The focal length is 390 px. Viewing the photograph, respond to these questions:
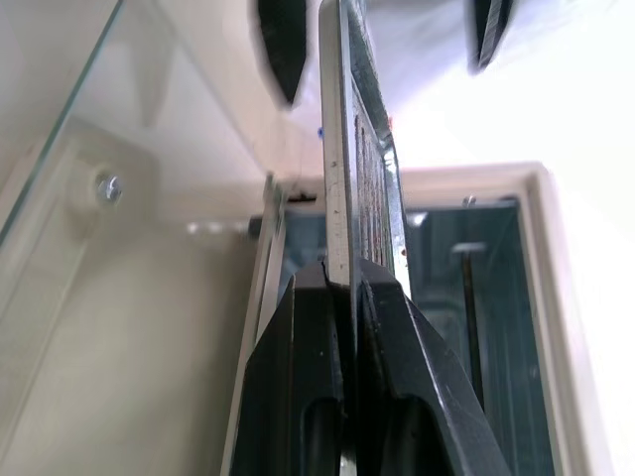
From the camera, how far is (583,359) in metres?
0.187

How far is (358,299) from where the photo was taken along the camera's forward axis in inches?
2.73

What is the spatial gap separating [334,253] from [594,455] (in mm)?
179

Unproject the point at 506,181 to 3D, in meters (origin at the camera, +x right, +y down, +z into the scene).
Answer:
(0.113, -0.032, 0.226)

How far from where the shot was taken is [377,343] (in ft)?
0.202

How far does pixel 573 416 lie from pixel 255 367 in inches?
7.25

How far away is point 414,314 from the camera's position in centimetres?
6.6

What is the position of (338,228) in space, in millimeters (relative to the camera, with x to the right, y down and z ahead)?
(5, -2, 72)

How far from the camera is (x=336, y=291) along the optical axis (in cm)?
7.0

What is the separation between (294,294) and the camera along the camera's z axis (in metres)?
0.070

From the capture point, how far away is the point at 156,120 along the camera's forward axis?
23.7 centimetres

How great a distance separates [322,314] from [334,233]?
0.051ft

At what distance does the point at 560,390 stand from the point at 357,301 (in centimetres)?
17.1

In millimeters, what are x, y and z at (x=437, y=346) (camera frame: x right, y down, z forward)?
(20, 18, 63)

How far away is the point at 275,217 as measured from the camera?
261mm

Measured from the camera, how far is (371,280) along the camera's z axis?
0.071m
